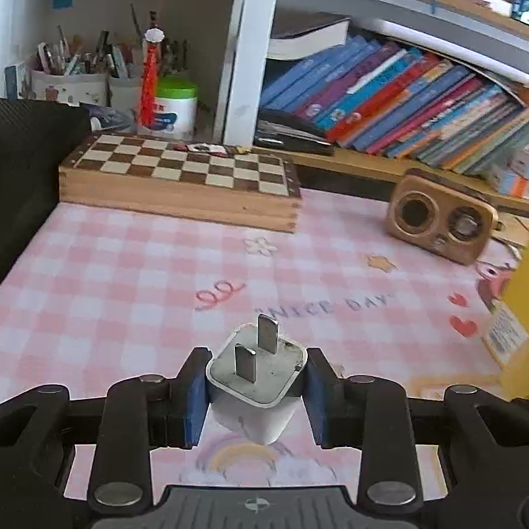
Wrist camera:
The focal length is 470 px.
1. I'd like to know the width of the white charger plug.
2.8 cm.
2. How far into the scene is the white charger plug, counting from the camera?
12.5 cm.
